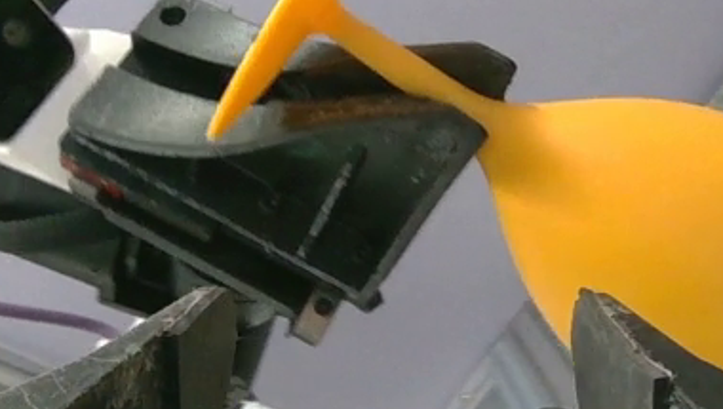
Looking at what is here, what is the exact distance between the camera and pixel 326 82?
0.22 m

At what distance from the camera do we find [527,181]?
7.54 inches

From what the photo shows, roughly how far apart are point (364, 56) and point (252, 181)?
0.214ft

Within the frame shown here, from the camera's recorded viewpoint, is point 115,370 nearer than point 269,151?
Yes

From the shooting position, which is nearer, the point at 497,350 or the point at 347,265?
the point at 347,265

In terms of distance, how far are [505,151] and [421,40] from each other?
533 millimetres

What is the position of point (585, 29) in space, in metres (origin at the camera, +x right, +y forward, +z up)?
(0.201, 0.726, 0.157)

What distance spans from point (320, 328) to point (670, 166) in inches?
4.51

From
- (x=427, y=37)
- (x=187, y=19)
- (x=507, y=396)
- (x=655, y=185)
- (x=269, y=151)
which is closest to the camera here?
(x=655, y=185)

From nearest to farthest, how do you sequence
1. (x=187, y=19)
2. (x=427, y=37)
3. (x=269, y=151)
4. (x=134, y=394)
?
(x=134, y=394), (x=269, y=151), (x=187, y=19), (x=427, y=37)

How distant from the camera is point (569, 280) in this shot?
195 millimetres

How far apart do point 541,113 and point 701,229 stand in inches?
1.79

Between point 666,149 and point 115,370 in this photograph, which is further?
point 666,149

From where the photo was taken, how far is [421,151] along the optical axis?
0.652 ft

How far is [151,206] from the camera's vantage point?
247 mm

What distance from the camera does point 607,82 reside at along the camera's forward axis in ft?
2.46

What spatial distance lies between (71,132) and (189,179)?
3.7 centimetres

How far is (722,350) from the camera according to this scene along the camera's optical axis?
7.27 inches

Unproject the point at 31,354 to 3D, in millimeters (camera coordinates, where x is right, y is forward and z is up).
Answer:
(-286, 747, -131)

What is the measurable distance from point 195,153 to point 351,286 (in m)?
0.06

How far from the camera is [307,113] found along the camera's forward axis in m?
0.21

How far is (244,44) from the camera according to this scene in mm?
244

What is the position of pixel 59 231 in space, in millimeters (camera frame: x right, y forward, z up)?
(-113, 322, -10)
